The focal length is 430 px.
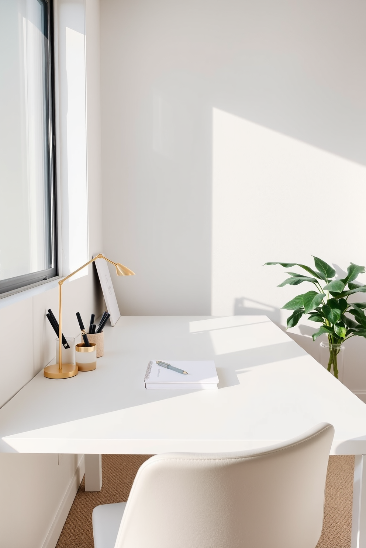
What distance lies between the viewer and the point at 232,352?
5.30 ft

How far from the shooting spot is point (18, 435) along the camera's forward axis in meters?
0.92

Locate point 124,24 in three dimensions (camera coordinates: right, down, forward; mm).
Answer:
(-333, -1416, 2422)

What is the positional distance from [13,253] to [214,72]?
1.64m

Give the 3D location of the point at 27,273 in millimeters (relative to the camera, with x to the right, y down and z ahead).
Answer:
(-590, -1, 1629)

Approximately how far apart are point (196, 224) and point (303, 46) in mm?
1196

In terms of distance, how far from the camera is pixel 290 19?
8.05ft

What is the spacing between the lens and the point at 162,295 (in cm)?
256

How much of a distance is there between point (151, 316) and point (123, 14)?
1713mm

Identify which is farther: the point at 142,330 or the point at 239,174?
the point at 239,174

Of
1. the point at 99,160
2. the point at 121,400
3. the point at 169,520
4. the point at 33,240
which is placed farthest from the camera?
the point at 99,160

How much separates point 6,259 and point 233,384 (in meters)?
0.85

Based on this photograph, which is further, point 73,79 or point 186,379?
point 73,79

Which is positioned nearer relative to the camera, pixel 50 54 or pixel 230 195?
pixel 50 54

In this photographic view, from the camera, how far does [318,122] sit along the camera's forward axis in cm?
251

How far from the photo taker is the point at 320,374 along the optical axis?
1.37 m

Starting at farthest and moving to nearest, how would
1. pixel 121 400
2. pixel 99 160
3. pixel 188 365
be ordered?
1. pixel 99 160
2. pixel 188 365
3. pixel 121 400

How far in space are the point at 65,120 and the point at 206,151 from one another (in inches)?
33.4

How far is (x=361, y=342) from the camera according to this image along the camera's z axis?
266 cm

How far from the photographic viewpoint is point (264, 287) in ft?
8.47

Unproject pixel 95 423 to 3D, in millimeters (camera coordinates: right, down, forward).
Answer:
(-203, 349, 995)

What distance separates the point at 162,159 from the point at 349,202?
1.15 metres

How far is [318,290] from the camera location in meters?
2.53
